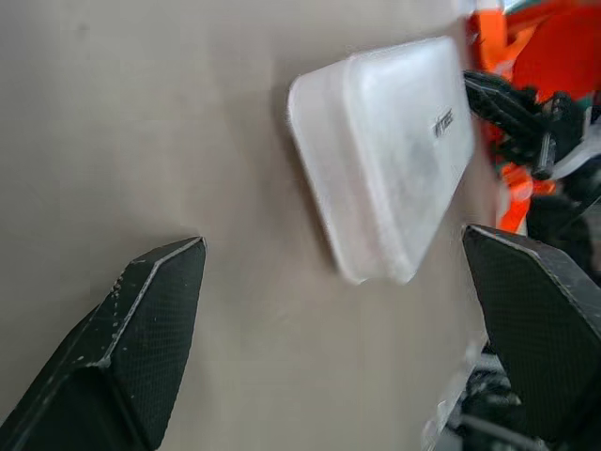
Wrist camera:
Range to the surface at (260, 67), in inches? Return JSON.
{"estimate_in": 4.9}
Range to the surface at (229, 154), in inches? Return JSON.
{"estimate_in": 4.4}
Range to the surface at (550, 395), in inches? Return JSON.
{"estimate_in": 2.6}
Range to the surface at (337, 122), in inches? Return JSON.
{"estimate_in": 4.6}
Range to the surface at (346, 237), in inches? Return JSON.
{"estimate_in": 5.4}
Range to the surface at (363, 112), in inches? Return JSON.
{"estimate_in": 4.5}
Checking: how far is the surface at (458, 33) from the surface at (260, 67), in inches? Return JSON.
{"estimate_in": 11.3}
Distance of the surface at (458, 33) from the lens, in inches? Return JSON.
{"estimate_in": 13.1}
